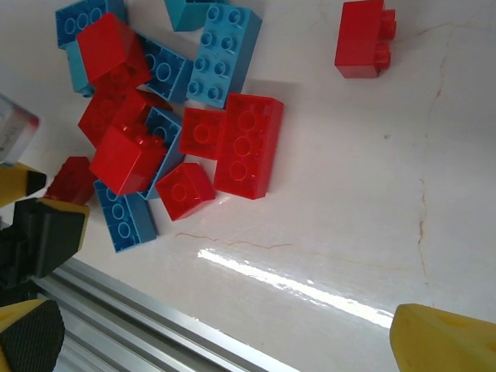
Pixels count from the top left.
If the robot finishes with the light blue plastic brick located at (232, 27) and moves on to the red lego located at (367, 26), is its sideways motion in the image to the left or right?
right
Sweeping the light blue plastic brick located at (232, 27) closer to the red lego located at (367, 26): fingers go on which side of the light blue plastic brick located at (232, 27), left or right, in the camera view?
left
